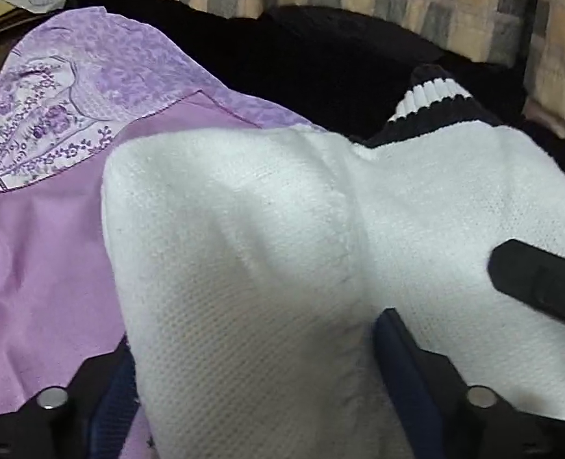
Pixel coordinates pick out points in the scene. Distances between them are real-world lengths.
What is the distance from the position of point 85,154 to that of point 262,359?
28.4 cm

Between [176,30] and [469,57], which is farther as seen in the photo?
[176,30]

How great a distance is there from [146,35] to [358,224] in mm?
421

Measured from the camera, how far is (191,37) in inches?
18.03

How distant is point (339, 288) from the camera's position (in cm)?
11.7

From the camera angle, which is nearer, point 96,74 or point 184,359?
point 184,359

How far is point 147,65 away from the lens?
394 millimetres

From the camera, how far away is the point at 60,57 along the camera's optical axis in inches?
14.77

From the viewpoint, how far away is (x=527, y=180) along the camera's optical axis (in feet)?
0.428

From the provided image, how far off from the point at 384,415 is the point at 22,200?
11.32 inches

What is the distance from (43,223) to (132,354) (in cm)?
20.8

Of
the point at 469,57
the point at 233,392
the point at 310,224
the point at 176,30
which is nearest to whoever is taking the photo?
the point at 233,392

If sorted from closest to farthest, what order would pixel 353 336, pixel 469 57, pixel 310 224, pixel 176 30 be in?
pixel 353 336
pixel 310 224
pixel 469 57
pixel 176 30

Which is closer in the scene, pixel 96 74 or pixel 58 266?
pixel 58 266

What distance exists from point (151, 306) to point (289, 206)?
60 mm

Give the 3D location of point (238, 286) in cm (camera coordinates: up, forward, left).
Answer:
(-1.5, 10.3, 1.2)

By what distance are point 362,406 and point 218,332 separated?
0.144 ft

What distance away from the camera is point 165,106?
34.9cm

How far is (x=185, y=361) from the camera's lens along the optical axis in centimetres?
8.4

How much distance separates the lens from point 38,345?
181mm

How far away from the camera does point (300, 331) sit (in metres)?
0.102

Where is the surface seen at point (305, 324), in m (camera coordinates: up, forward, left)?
(-0.025, 0.104, -0.006)

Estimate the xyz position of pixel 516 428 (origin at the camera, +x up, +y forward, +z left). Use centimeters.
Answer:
(-4.0, 6.3, -4.8)
